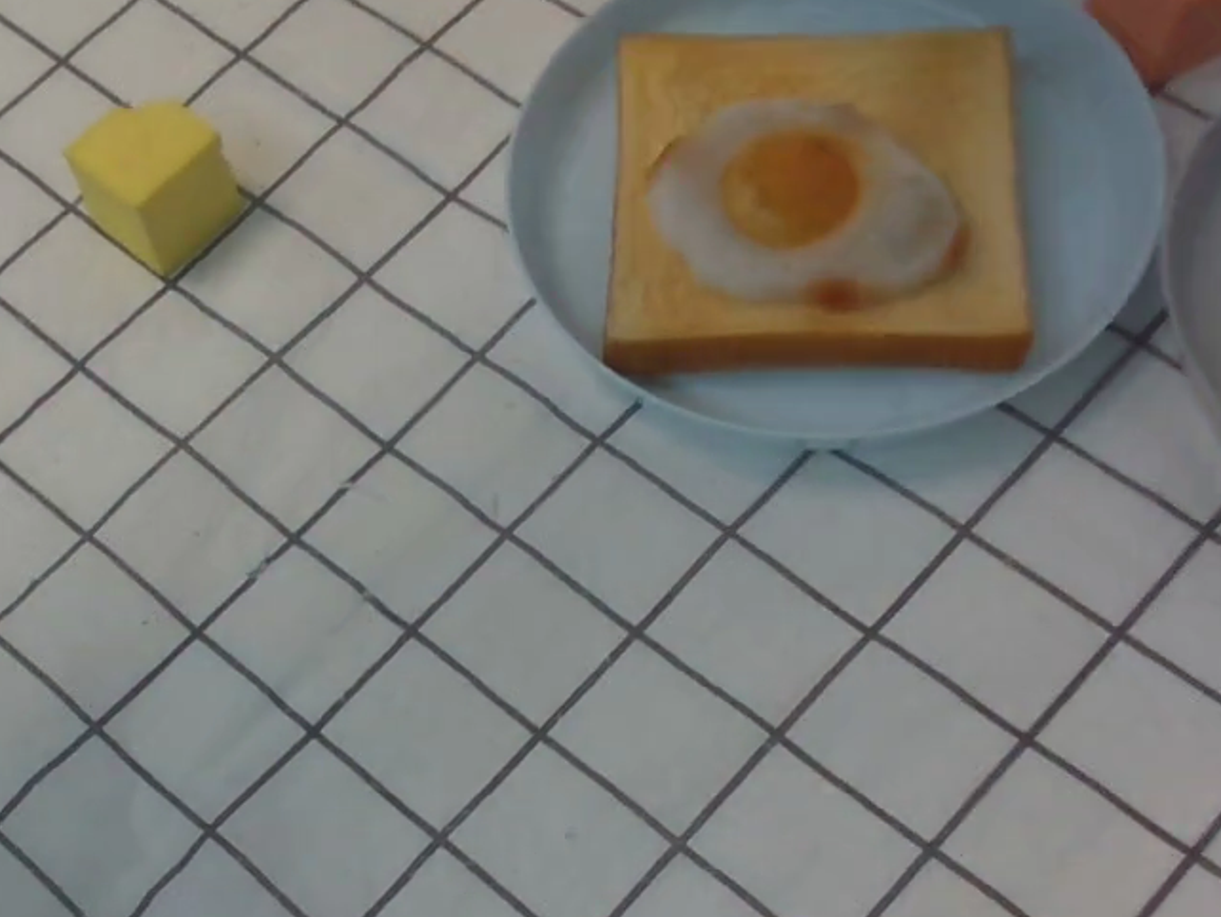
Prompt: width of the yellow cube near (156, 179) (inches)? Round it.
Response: 2 inches

